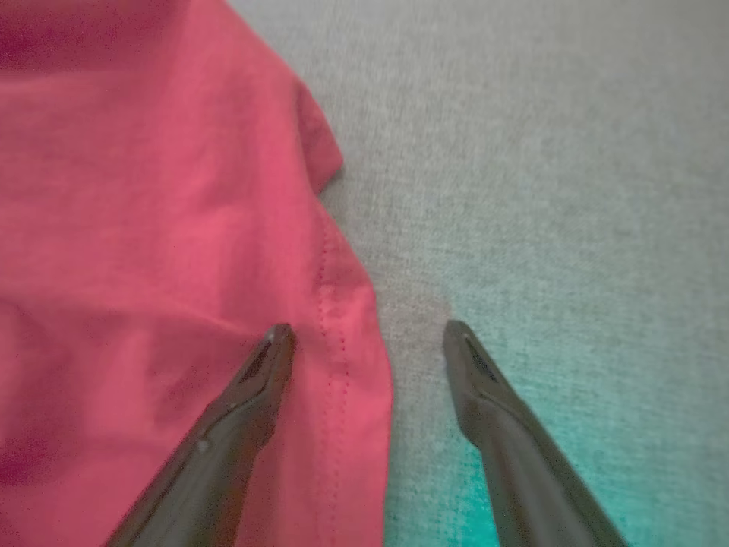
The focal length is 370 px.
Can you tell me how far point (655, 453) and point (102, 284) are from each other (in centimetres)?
14.6

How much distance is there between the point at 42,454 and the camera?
0.280 feet

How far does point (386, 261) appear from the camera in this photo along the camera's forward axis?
11.3 cm

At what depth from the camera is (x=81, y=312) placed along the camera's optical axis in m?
0.090

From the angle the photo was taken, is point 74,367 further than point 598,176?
No

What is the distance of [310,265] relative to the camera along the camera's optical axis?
0.100 m

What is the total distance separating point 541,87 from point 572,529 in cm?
15.0

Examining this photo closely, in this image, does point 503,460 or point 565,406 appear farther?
point 565,406

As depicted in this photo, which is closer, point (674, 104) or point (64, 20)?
point (64, 20)

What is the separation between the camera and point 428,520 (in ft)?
0.277

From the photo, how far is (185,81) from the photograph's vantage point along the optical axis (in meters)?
0.107

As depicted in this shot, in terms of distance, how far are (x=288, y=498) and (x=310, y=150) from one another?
3.87 inches

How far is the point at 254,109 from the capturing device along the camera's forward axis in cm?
10.5

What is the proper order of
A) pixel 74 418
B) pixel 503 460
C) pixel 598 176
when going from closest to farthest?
pixel 503 460, pixel 74 418, pixel 598 176

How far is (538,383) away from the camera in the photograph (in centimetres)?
9.7

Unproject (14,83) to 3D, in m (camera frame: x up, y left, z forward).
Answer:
(0.051, 0.094, 0.099)

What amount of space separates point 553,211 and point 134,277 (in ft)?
0.407

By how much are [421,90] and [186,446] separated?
0.463ft

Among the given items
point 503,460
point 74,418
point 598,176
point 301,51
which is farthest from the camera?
point 301,51

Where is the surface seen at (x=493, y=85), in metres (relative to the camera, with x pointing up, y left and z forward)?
(0.072, -0.050, 0.149)

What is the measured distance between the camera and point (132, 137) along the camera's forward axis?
10.7 cm

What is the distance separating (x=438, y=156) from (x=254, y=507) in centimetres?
11.8

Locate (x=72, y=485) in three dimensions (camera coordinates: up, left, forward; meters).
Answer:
(-0.051, 0.071, 0.084)
